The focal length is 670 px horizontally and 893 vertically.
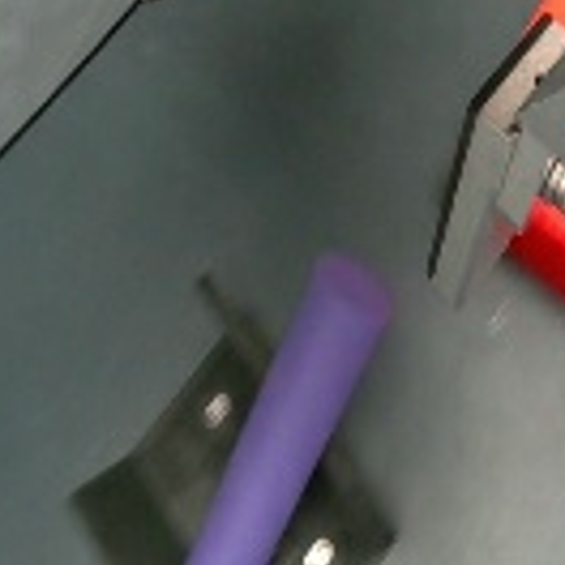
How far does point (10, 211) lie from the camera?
41.2cm

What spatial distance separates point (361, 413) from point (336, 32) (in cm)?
17.6

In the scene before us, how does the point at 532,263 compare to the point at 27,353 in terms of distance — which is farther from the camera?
the point at 27,353

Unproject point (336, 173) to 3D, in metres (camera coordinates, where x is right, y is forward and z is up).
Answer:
(0.031, 0.389, 0.048)

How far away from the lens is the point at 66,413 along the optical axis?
0.379 m

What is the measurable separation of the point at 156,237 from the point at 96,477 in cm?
11.0

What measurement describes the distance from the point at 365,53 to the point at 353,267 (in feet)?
0.546

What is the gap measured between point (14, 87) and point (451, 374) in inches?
11.49

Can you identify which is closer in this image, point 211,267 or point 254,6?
point 211,267

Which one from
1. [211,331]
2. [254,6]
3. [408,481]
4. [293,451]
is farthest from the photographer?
[254,6]

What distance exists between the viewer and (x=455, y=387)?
35.3 cm

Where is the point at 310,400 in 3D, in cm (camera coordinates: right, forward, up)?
(1.1, 26.1, -3.4)

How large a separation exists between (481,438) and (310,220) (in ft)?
0.418

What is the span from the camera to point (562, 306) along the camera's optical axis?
1.163ft

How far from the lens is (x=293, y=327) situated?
0.864 ft

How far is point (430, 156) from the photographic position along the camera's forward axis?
15.06 inches

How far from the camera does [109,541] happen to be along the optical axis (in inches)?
12.85

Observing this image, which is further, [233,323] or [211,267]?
[211,267]

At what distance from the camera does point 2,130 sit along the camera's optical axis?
16.24 inches

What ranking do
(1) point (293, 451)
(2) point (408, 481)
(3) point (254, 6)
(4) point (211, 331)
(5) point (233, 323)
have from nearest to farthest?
1. (1) point (293, 451)
2. (5) point (233, 323)
3. (2) point (408, 481)
4. (4) point (211, 331)
5. (3) point (254, 6)

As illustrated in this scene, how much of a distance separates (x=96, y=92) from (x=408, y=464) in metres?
0.256

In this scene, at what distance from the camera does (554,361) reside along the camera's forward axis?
0.349 m

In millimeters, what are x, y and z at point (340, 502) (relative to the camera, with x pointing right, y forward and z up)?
(29, 342, -83)
